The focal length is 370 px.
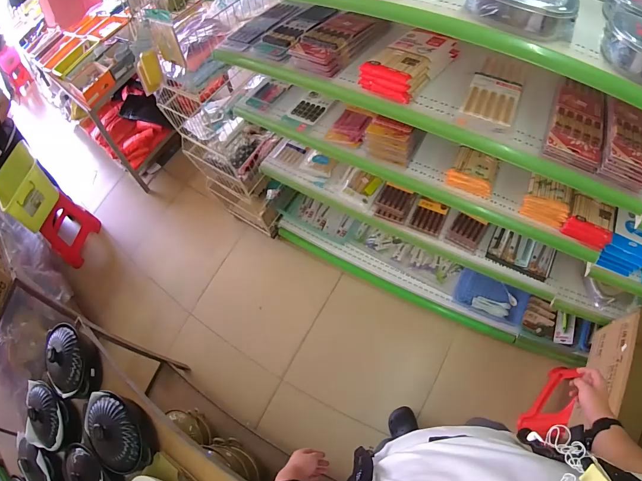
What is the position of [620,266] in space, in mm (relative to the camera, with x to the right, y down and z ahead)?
(762, 102, 717)

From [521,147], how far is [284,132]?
727 mm

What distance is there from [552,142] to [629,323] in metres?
0.66

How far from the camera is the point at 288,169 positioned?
4.669ft

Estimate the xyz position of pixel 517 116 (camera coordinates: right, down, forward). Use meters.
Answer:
(0.404, -0.258, 0.651)

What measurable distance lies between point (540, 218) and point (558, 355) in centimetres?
90.6

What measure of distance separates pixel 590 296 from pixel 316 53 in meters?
1.12

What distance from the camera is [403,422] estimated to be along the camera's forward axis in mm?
1420

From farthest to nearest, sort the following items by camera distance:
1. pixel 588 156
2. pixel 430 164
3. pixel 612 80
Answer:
pixel 430 164, pixel 588 156, pixel 612 80

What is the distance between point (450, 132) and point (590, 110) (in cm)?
32.0

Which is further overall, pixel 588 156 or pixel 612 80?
pixel 588 156

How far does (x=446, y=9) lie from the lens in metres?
0.47

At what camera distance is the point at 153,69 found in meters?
1.03

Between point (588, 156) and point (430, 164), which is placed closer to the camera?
point (588, 156)

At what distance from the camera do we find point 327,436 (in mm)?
1474

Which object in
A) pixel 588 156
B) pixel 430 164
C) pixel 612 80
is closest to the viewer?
pixel 612 80

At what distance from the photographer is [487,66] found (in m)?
0.72

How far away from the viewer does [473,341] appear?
1.43 meters

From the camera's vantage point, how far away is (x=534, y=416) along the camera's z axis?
3.936ft

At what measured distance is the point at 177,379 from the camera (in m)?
1.49

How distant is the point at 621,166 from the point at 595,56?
22.6 cm

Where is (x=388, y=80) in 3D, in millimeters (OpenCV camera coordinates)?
(127, -324, 684)
